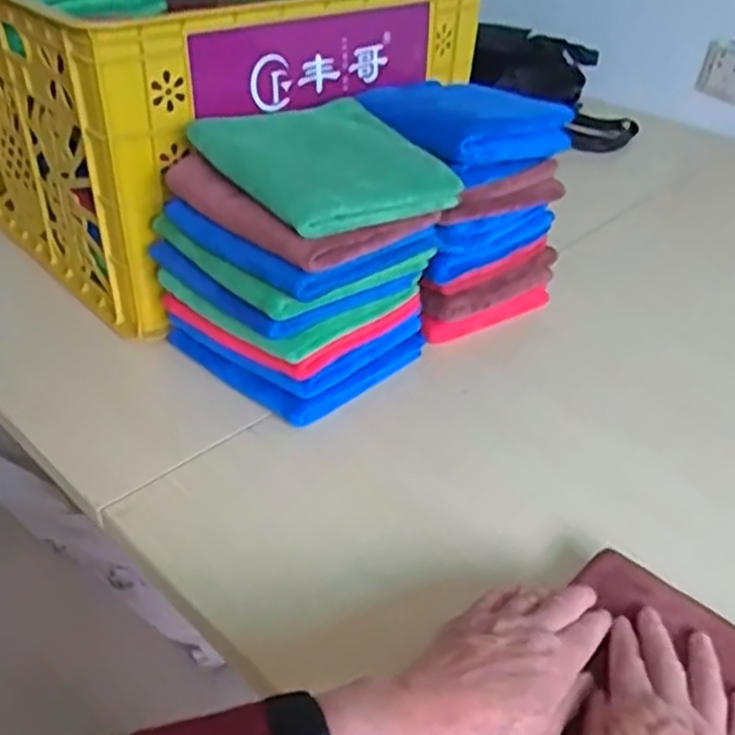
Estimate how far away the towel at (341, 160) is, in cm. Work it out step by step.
Edges: (187, 127), (462, 189)
Real span: about 22.4 cm
Span in pixels = sqrt((462 - 187)^2 + (189 - 127)^2) = 282 px
Focal length: about 750 px
Distance = focal length * real span / span in pixels = 750 * 22.4 / 282 = 59.6 cm
